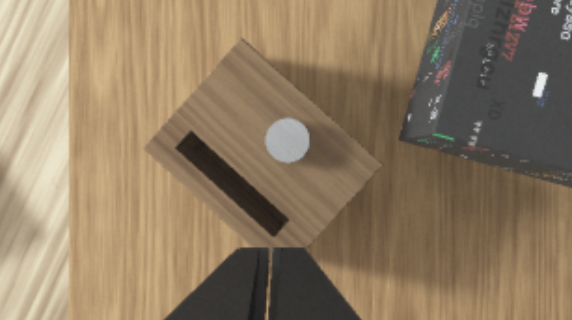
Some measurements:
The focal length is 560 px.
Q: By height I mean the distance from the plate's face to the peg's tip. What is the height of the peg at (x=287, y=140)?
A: About 0.8 cm
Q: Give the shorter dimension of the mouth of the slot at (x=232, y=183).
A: About 0.9 cm
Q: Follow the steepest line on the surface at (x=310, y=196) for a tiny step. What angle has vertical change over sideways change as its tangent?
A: About 0 degrees
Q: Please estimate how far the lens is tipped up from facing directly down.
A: About 5 degrees
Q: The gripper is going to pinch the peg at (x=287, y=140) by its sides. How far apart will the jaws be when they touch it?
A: About 1.5 cm
